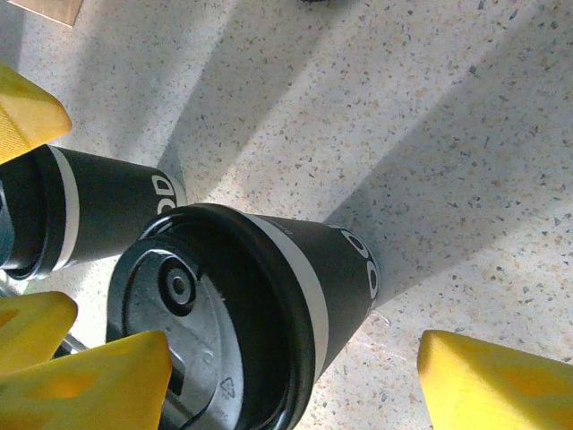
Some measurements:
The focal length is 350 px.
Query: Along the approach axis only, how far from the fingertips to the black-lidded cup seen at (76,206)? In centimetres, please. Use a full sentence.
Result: Along the tool axis, the black-lidded cup seen at (76,206) sits beyond the tool tip by 11.5 cm.
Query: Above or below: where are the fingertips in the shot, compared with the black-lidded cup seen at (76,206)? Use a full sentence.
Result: The fingertips appear below the black-lidded cup seen at (76,206) in the shot.
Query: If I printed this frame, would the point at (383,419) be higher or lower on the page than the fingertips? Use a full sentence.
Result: The point at (383,419) is lower in the frame.
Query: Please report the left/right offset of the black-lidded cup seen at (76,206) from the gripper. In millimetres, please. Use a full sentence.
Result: The side offset from the fingertips to the black-lidded cup seen at (76,206) works out to 124 mm left.
